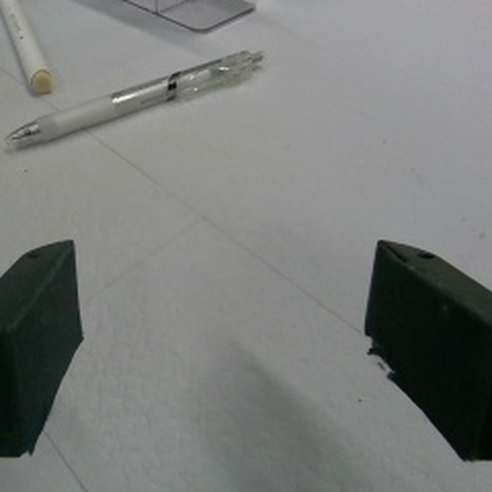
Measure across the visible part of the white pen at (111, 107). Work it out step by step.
Actual size ≈ 14.8 cm
Edges: (6, 141), (260, 59)
Size in pixels = √((260 − 6)² + (141 − 59)²) = 267 px
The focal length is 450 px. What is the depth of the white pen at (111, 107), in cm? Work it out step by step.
Depth = focal length × actual size ÷ size in pixels = 450 × 14.8 ÷ 267 = 24.9 cm
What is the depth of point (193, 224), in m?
0.180
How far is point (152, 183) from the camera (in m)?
0.196
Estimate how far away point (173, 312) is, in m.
0.153
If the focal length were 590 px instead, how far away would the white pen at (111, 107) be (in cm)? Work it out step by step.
Depth = focal length × actual size ÷ size in pixels = 590 × 14.8 ÷ 267 = 32.7 cm
